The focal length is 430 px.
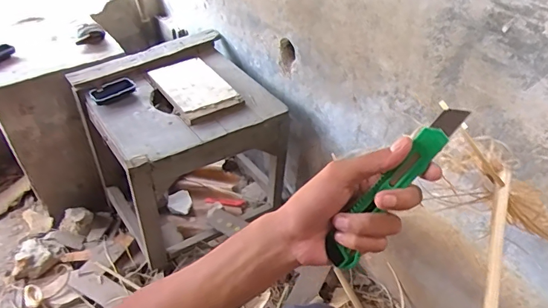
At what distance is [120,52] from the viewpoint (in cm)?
126.2

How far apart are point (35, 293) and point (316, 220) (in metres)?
1.042

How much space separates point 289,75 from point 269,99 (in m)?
0.082

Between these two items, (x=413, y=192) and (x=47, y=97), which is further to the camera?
(x=47, y=97)

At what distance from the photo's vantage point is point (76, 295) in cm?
113.4

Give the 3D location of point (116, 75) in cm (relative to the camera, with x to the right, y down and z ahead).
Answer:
(-41.3, -20.7, 114.2)

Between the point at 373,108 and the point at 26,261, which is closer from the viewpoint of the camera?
the point at 373,108

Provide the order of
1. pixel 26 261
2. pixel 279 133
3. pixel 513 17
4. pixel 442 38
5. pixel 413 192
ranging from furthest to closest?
pixel 26 261 → pixel 279 133 → pixel 442 38 → pixel 513 17 → pixel 413 192

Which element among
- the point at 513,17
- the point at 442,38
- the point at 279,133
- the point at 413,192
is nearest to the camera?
the point at 413,192

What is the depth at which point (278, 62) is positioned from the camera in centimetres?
115.2

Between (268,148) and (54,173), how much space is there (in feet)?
2.244

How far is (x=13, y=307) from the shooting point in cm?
111.9

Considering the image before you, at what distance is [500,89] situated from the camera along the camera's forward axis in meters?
0.687

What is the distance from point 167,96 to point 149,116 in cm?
7.8

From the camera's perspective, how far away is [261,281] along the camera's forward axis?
1.332ft

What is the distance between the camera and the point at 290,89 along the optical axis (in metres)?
1.134

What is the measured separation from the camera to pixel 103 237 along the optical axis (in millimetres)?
1320

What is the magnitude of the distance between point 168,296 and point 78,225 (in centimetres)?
101.0

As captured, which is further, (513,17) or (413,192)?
(513,17)

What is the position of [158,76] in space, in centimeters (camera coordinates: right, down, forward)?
(-31.1, -20.9, 116.9)

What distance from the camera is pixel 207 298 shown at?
41.8 centimetres

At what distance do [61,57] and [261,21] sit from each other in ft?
2.005

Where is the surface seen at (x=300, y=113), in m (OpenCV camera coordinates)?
(0.070, -0.106, 1.136)
